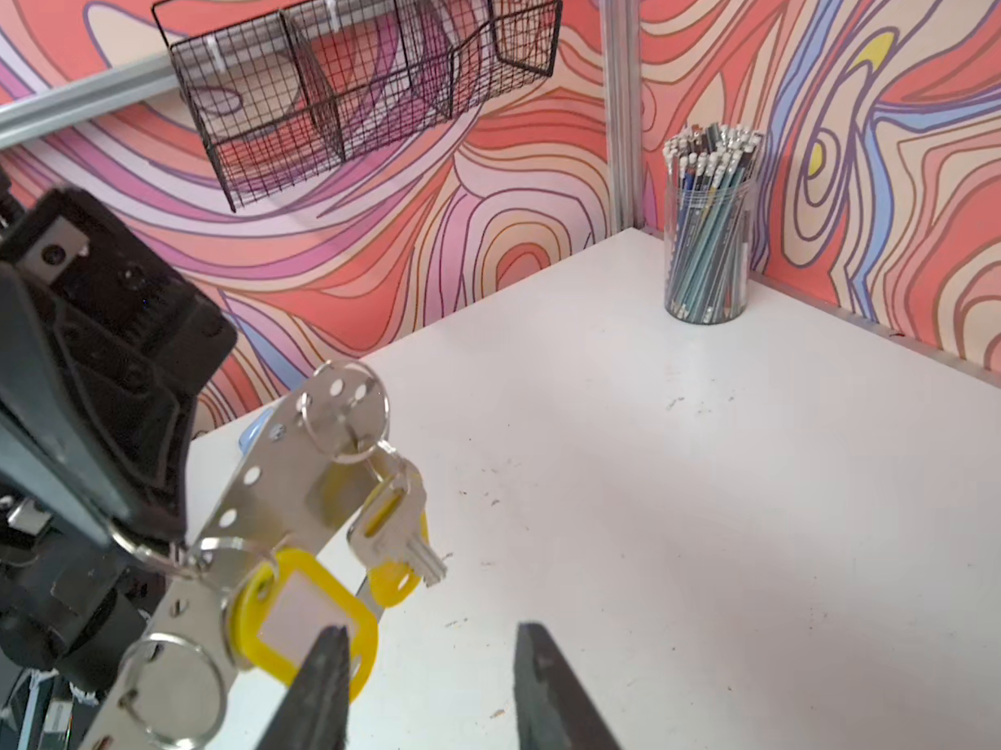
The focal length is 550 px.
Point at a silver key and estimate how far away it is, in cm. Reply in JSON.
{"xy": [392, 509], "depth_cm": 13.0}
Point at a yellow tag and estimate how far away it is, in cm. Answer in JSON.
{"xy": [295, 600], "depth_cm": 12.4}
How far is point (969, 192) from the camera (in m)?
0.466
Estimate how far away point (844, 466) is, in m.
0.441
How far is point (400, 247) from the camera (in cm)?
75.2
